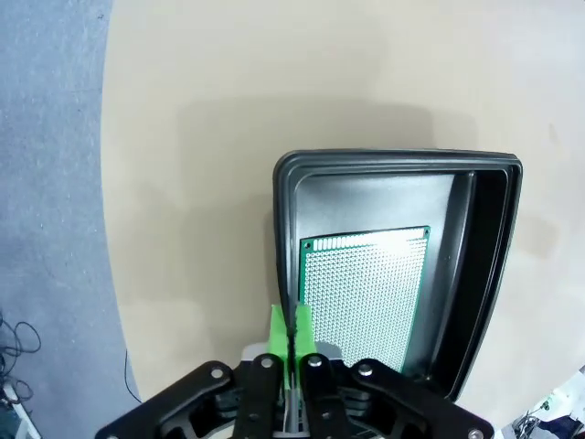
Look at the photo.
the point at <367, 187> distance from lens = 14 centimeters
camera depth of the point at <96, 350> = 103 centimeters
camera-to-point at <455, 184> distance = 16 centimeters
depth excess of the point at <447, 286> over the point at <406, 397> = 9 centimeters
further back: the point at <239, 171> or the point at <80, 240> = the point at <80, 240>
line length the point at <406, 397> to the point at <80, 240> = 110 centimeters
